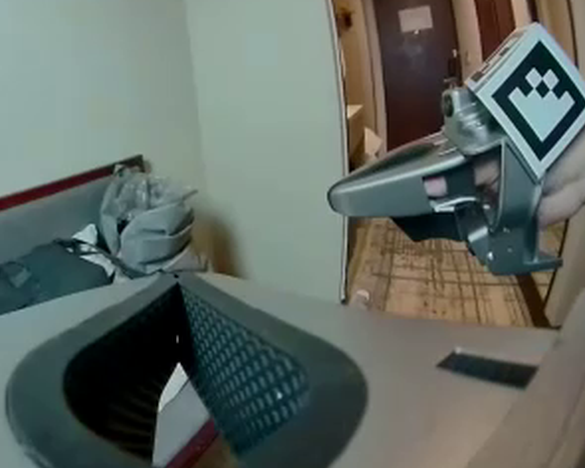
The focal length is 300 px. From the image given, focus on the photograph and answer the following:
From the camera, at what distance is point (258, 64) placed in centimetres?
112.2

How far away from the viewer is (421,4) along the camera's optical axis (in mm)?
2601

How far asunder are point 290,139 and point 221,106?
354 mm

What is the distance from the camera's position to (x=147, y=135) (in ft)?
3.283

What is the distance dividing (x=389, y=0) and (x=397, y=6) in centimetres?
10.3

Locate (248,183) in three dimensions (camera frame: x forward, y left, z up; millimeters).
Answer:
(1395, 193, 226)

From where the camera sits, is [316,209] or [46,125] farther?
[316,209]

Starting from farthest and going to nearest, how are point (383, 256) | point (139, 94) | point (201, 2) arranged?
point (383, 256), point (201, 2), point (139, 94)

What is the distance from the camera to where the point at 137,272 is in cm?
72.8

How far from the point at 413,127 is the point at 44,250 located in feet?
11.289

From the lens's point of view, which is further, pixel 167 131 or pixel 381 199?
pixel 167 131

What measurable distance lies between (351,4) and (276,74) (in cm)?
183.0

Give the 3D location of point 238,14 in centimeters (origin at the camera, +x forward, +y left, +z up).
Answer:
(103.2, 16.2, 89.5)

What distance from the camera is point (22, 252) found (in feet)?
1.933

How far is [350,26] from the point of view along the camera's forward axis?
2341mm

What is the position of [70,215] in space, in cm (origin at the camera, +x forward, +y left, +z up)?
(71.5, 61.4, 1.5)

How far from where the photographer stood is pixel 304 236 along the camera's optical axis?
1.433 metres

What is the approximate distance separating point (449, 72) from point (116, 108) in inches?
127.37

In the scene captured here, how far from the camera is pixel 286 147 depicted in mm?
1264

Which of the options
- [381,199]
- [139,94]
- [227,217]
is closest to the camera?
[381,199]

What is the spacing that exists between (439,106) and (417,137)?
15.54 inches

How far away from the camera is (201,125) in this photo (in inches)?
52.30

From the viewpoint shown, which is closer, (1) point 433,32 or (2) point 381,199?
(2) point 381,199
